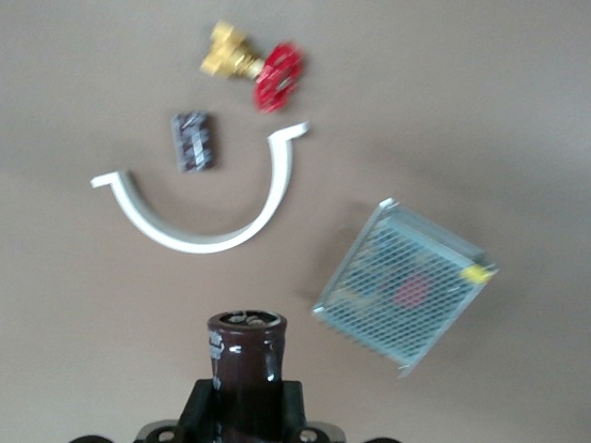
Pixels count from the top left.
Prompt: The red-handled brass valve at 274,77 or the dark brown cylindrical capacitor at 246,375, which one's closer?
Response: the dark brown cylindrical capacitor

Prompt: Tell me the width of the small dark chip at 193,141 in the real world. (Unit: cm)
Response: 3.0 cm

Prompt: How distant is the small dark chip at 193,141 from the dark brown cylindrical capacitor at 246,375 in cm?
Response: 25.3 cm

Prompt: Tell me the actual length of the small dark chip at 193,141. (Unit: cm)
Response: 4.8 cm

